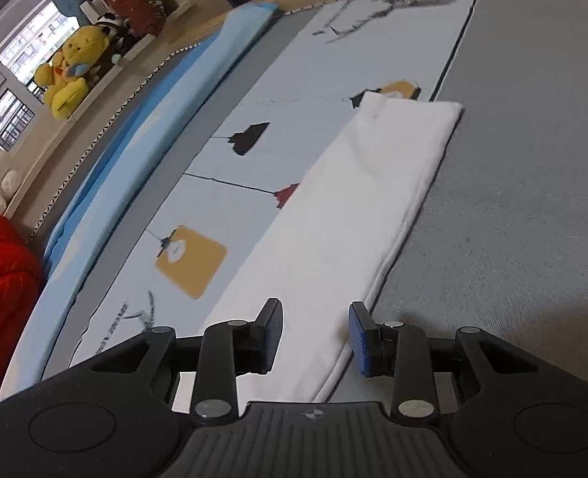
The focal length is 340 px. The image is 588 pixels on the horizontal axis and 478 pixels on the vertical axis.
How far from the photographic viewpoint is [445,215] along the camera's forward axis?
0.219m

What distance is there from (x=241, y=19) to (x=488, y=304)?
751 millimetres

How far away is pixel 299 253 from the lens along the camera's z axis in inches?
10.88

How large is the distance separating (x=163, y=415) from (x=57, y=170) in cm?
124.4

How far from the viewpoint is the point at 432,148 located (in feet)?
0.819

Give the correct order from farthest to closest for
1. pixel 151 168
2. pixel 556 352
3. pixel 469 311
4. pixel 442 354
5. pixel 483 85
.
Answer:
pixel 151 168
pixel 483 85
pixel 469 311
pixel 556 352
pixel 442 354

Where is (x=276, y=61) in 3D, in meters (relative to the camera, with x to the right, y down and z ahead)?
(-0.033, -0.294, 0.520)

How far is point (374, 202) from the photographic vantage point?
26.0 cm

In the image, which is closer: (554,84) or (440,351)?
(440,351)

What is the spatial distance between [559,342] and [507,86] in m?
0.220

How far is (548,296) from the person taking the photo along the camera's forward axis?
6.03 inches

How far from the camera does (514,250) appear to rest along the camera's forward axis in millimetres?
179

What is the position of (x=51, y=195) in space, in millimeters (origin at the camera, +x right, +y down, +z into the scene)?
(-846, -139, 977)

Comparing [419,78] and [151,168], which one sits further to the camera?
[151,168]

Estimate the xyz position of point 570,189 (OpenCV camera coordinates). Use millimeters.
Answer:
(180, -31, 170)

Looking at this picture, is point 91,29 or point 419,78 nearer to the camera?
point 419,78

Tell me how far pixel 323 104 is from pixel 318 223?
169mm

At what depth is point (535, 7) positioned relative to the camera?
0.262 metres

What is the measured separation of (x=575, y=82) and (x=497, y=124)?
0.305 feet

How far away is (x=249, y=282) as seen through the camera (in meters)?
0.291

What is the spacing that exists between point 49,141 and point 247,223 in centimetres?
107.1

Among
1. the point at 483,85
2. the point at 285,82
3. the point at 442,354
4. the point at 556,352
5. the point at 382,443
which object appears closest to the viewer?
the point at 382,443

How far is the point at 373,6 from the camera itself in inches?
17.89
